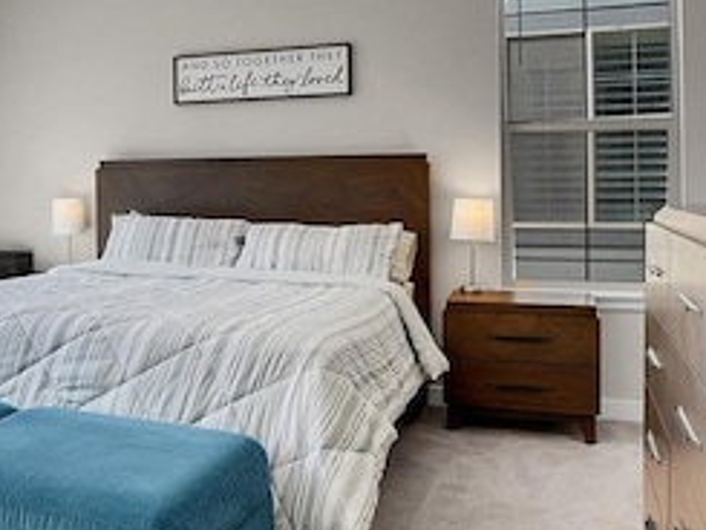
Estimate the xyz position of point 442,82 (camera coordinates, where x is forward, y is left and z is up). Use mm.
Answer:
(4796, -442, 967)

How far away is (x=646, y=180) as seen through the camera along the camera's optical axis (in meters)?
4.75

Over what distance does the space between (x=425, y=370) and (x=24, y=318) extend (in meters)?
1.82

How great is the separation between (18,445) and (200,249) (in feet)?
7.83

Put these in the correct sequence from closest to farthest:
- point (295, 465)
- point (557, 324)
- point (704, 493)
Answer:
point (704, 493) → point (295, 465) → point (557, 324)

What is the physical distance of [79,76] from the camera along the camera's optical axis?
533cm

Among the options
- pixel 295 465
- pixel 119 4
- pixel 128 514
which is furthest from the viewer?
pixel 119 4

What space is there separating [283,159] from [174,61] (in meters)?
0.94

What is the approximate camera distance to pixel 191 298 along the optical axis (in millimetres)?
3727

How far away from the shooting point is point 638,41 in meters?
4.69

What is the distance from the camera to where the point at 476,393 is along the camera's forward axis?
437cm

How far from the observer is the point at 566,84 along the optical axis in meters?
4.77

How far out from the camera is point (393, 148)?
192 inches

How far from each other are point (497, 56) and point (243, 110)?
1.40 meters

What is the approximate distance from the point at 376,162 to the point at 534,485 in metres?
1.85

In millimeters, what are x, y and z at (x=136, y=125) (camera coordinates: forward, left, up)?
(5258, 1318, 851)

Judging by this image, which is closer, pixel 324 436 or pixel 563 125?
pixel 324 436

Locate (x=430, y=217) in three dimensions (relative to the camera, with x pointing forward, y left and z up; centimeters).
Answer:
(482, -37, 26)

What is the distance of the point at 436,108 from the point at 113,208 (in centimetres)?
196

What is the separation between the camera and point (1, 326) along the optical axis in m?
3.20

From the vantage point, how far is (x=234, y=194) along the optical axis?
499cm

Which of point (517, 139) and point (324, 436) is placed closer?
point (324, 436)

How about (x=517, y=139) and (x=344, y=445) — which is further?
(x=517, y=139)
